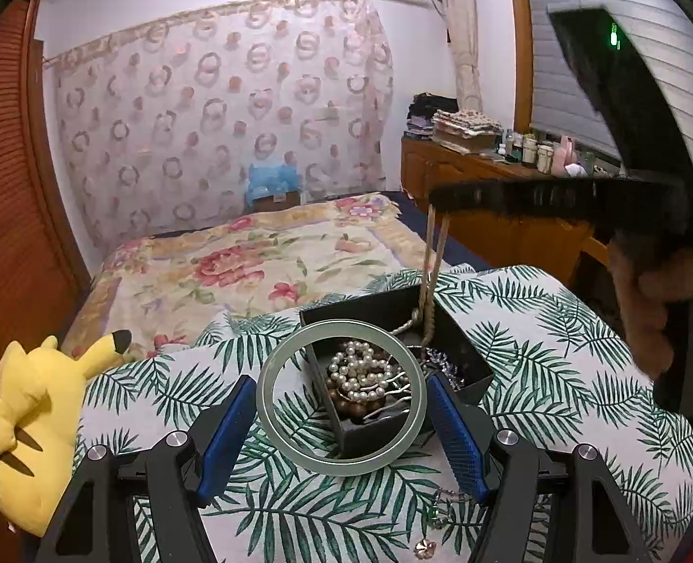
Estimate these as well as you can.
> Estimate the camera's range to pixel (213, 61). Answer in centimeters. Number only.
134.7
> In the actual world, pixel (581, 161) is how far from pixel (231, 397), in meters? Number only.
1.707
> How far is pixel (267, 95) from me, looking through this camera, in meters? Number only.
1.614
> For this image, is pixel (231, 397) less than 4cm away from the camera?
No
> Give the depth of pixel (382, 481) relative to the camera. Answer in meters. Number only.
0.190
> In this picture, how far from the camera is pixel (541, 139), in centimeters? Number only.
142.6
